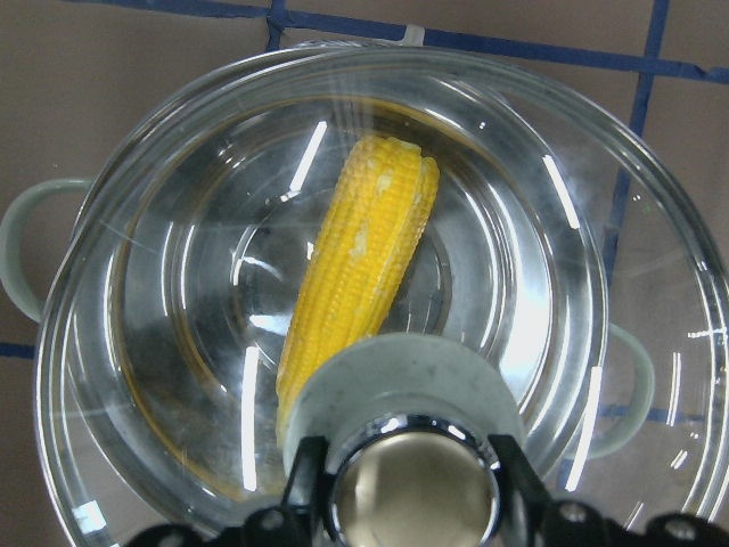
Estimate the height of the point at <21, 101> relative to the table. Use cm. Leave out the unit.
0.0
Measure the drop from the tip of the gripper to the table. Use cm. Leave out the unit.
20.9
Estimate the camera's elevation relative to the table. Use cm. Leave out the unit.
35.5
